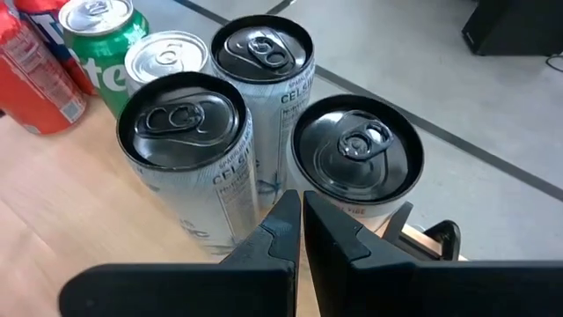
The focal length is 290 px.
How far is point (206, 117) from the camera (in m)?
0.12
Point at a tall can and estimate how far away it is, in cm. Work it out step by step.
Location: (185, 122)
Opposite edges: (157, 194), (250, 114)
Size in pixels = sqrt((250 - 157)^2 + (194 - 114)^2) = 123 px
Physical size: about 5.2 cm
Distance = focal length * physical size / size in pixels = 290 * 5.2 / 123 = 12.3 cm
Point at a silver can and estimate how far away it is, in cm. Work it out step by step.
Location: (169, 53)
Opposite edges: (125, 70), (204, 42)
Size in pixels = sqrt((204 - 125)^2 + (70 - 42)^2) = 84 px
Physical size: about 5.4 cm
Distance = focal length * physical size / size in pixels = 290 * 5.4 / 84 = 18.6 cm
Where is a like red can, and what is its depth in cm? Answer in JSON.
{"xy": [41, 97], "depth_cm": 25.9}
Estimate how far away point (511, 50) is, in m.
1.82
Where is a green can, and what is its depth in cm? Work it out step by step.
Location: (104, 25)
Opposite edges: (82, 66), (147, 23)
Size in pixels = sqrt((147 - 82)^2 + (66 - 23)^2) = 78 px
Physical size: about 6.0 cm
Distance = focal length * physical size / size in pixels = 290 * 6.0 / 78 = 22.3 cm
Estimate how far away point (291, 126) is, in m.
0.17
